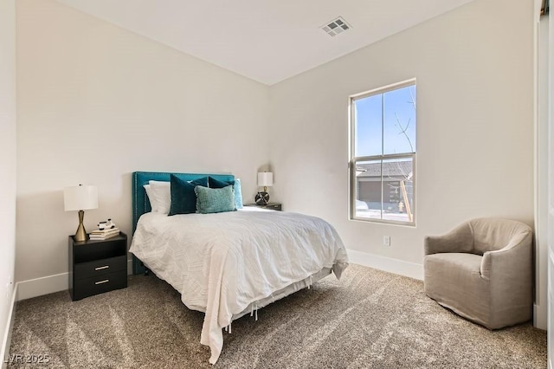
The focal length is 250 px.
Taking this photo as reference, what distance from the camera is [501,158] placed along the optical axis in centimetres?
242

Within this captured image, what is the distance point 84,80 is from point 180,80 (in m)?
1.15

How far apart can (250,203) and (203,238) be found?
2666 millimetres

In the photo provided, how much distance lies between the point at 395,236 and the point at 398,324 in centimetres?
136

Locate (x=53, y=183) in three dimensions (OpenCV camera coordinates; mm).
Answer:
(-2310, -13, 2596)

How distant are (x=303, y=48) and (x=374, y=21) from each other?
971 millimetres

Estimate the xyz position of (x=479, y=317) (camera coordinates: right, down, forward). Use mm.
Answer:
(1577, 1032, 1953)

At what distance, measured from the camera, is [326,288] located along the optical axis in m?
2.72

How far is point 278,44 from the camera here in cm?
341

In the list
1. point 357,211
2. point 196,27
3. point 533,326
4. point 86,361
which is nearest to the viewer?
point 86,361

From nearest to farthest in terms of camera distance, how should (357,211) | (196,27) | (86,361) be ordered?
(86,361) → (196,27) → (357,211)

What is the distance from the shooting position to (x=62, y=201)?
2.65 meters

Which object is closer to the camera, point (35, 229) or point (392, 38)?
point (35, 229)

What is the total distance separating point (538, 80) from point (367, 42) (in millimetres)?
1942

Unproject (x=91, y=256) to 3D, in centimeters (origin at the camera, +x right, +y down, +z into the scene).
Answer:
(-190, 74, 258)

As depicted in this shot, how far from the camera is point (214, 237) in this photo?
6.00ft

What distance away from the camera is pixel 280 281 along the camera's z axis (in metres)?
2.03

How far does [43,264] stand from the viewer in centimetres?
257

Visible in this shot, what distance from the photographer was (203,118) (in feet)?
12.7

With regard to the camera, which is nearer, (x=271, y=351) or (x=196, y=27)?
(x=271, y=351)

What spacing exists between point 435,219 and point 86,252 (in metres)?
3.74

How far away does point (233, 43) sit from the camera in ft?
11.2
